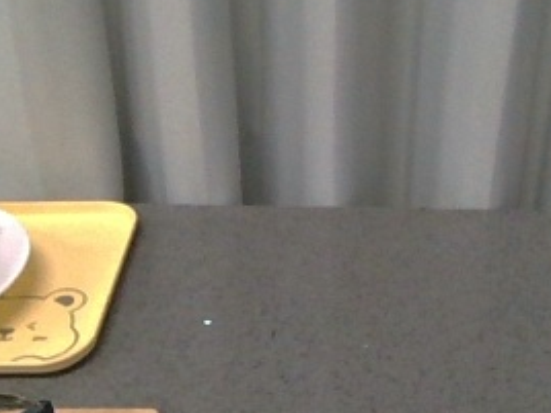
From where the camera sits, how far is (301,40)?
27.38 inches

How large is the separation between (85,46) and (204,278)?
219mm

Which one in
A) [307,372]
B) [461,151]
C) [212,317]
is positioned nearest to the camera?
[307,372]

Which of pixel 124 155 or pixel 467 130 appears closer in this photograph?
pixel 467 130

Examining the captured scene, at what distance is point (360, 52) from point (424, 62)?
5.7 centimetres

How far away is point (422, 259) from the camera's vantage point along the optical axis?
664 mm

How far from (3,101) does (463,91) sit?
1.276ft

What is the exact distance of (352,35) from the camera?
680mm

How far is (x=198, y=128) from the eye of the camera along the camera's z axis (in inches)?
28.29

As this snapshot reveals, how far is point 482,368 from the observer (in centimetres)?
53.1

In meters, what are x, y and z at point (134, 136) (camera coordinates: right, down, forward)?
(-0.126, -0.063, 0.748)

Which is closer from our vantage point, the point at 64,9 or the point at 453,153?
the point at 64,9

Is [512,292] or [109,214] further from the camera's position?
[109,214]

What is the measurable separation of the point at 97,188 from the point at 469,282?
33.9 centimetres

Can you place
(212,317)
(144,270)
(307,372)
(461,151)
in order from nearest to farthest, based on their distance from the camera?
(307,372), (212,317), (144,270), (461,151)

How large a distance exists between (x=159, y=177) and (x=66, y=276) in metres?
0.151

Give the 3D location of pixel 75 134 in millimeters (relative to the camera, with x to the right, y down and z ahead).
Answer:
(-173, -62, 719)

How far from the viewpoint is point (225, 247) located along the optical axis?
2.285 ft

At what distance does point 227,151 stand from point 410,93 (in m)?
0.170

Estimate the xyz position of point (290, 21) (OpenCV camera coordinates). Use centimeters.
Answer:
(1.3, -15.5, 69.3)

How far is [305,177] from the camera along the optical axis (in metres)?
0.753

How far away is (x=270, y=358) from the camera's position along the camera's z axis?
550 mm

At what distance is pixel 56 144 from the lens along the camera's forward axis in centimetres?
71.8
